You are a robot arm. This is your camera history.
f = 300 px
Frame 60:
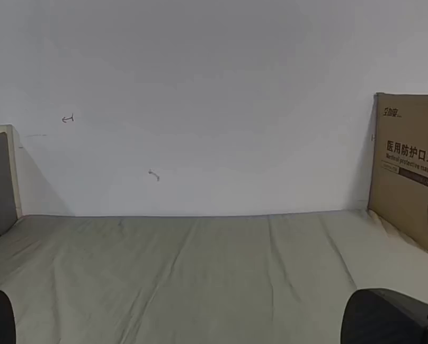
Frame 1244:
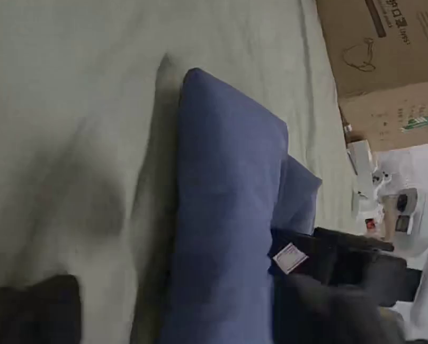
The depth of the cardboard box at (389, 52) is 836 millimetres.
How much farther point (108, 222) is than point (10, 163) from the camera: 36 millimetres.
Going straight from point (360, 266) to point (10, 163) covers 222 millimetres.
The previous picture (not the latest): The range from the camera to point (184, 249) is 890 millimetres.
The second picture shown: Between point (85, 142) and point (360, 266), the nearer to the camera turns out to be point (85, 142).
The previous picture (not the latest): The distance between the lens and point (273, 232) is 1013 millimetres.
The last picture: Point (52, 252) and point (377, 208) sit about 1342 millimetres from each other.
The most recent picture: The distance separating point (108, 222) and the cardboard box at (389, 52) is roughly 1028 millimetres.
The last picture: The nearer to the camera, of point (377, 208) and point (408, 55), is point (408, 55).
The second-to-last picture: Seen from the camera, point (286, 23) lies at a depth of 1045 millimetres.
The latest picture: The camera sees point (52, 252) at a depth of 102 millimetres.
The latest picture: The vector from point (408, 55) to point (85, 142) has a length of 1022 millimetres.
